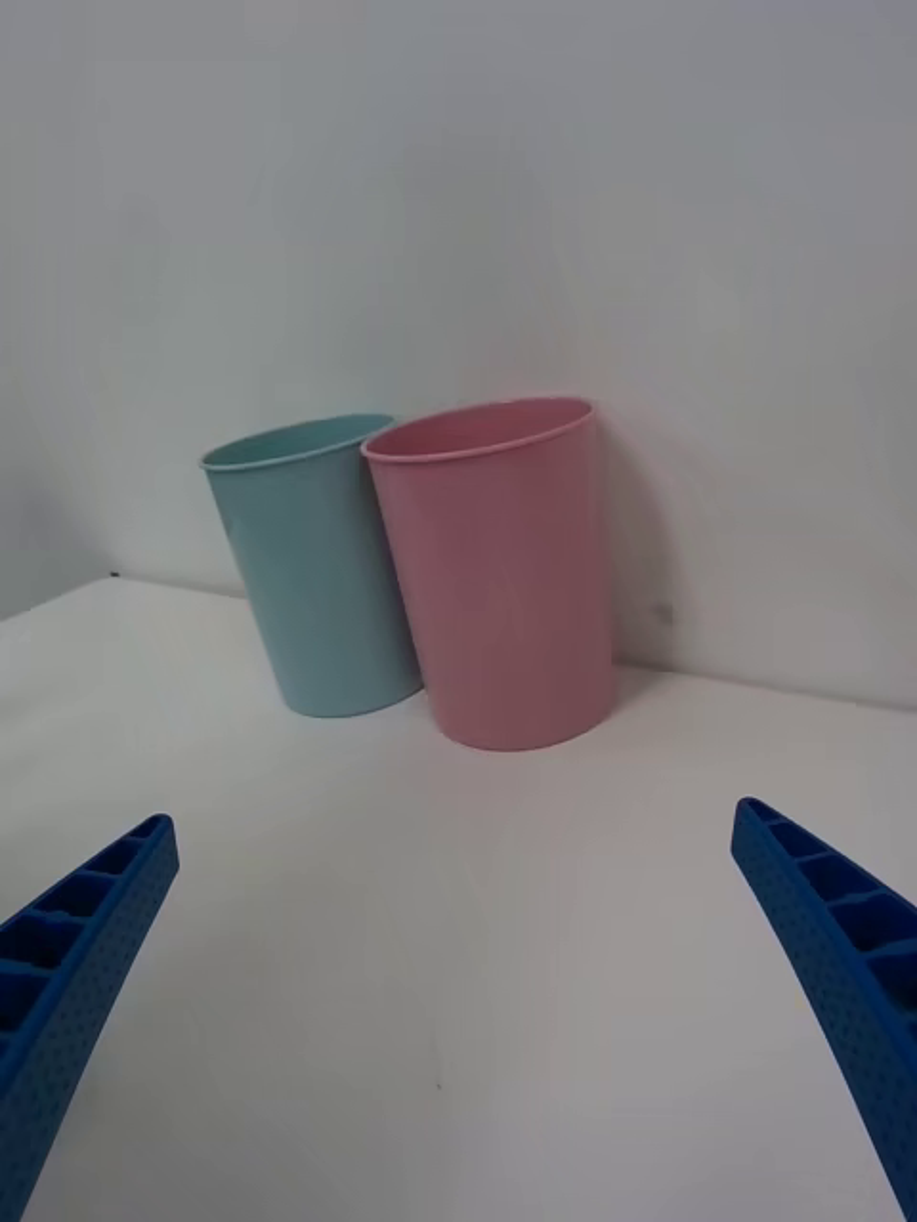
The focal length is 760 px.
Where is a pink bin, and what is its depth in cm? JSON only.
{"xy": [497, 545], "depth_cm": 47.8}
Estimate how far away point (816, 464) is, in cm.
47.7
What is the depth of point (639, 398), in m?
0.529
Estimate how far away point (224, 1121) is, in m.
0.327
